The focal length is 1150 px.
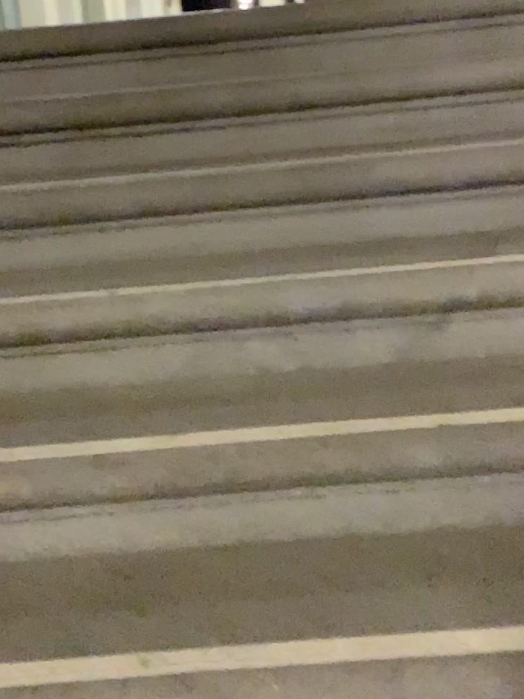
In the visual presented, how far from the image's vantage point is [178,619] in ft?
4.54

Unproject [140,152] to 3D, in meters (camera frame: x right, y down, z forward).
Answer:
(-0.24, -0.39, 2.27)

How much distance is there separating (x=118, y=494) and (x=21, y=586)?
0.58ft

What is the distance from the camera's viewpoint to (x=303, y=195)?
84.4 inches

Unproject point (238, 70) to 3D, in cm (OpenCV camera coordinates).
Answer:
(-5, -59, 245)

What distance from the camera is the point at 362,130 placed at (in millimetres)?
2310

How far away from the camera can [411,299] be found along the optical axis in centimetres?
180

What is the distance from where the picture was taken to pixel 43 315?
73.0 inches

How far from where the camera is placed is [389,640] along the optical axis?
1268mm

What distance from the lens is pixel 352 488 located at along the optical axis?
1541 mm

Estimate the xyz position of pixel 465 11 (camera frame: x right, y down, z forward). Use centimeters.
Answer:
(46, -77, 261)

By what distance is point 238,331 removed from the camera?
1823 millimetres

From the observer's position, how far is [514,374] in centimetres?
173
